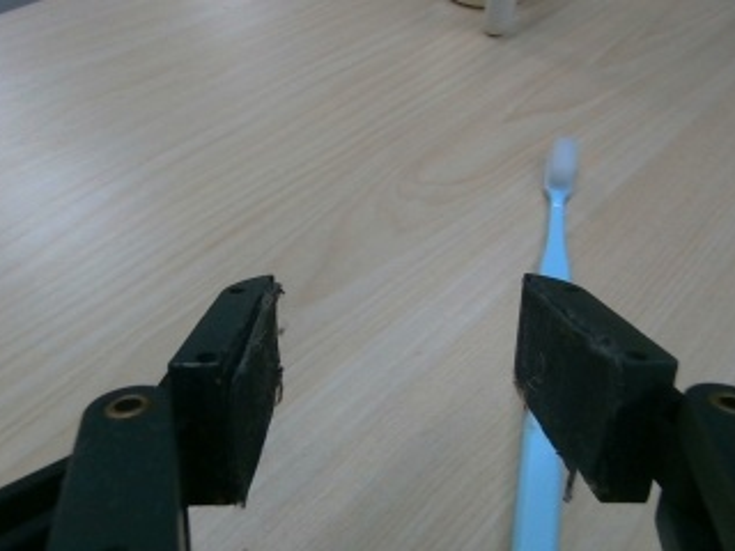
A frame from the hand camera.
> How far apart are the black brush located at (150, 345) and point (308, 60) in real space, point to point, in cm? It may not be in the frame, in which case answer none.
none
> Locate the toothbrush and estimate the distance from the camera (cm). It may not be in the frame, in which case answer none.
(554, 246), 21.4 cm
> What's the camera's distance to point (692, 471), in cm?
About 6.2 cm
